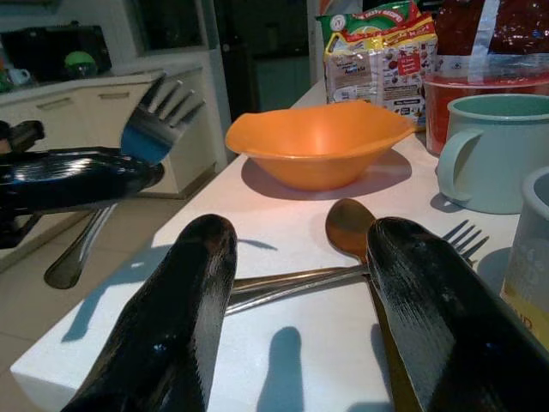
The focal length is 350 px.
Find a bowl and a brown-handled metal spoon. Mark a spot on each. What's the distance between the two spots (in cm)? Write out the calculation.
Bowl: pixel (307, 133), depth: about 42.1 cm
Brown-handled metal spoon: pixel (349, 221), depth: about 26.8 cm
Difference across the image: about 9.9 cm
Depth difference = 42.1 - 26.8 = 15.3 cm
Distance = sqrt(difference across the image^2 + depth difference^2) = sqrt(9.9^2 + 15.3^2) = 18.2 cm
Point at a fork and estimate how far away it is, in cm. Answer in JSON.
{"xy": [286, 285], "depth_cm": 21.8}
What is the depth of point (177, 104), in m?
0.185
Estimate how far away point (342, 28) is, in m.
0.519
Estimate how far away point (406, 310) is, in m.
0.079
